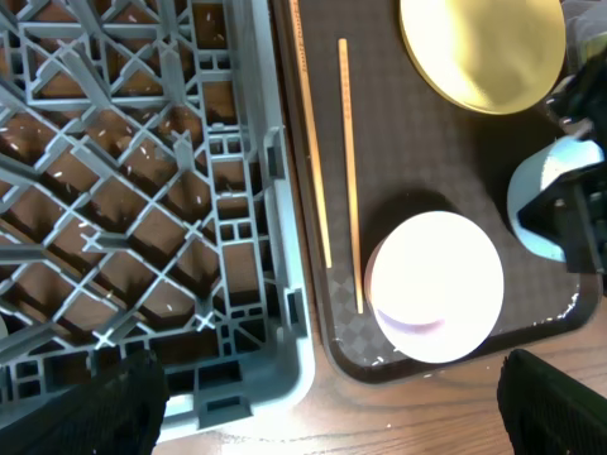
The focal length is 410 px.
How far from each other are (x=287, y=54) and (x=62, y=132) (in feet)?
0.59

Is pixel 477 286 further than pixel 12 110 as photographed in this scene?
Yes

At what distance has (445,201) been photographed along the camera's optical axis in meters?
0.38

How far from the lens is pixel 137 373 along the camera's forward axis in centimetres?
8.5

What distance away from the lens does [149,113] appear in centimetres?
31.3

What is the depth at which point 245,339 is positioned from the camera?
31.6cm

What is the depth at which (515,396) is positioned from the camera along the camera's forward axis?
0.281 ft

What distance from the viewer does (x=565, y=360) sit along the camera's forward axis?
402 millimetres

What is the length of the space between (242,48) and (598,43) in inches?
14.17

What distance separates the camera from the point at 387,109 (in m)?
0.37

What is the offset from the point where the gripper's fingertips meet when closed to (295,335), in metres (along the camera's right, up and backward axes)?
(-0.009, -0.030, -0.150)

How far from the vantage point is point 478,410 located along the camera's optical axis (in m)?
0.38

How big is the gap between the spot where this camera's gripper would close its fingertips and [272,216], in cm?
17.9

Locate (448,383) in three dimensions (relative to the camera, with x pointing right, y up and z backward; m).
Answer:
(0.134, -0.144, -0.369)

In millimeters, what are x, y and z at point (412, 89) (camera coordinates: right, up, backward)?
(102, 128, -375)

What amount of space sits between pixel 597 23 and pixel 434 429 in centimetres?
42.6

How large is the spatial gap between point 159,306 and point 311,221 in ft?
0.44

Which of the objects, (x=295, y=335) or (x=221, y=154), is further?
(x=221, y=154)

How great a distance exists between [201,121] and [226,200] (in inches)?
2.48

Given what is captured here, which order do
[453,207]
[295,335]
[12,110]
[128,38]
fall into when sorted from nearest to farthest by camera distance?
1. [295,335]
2. [12,110]
3. [128,38]
4. [453,207]

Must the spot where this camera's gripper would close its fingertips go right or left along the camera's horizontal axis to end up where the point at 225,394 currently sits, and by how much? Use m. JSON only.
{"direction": "left", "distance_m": 0.052}

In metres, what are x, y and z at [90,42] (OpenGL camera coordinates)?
(-0.153, 0.134, -0.303)

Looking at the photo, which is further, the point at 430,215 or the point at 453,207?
the point at 453,207

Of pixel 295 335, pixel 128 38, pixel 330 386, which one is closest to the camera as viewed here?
pixel 295 335

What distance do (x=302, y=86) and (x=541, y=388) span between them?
1.030ft

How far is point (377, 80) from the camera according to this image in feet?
1.20

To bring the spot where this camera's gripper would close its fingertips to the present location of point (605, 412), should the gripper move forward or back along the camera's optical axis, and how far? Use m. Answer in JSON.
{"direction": "back", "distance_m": 0.034}
